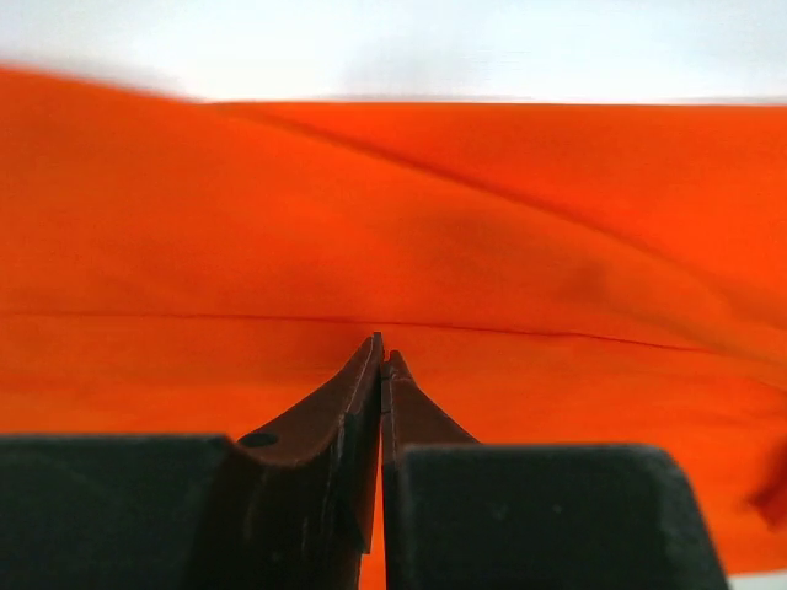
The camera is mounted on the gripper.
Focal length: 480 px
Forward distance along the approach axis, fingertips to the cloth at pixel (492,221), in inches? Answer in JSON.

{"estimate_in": 1.6}

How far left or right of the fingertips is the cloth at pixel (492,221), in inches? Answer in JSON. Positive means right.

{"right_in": 1.6}

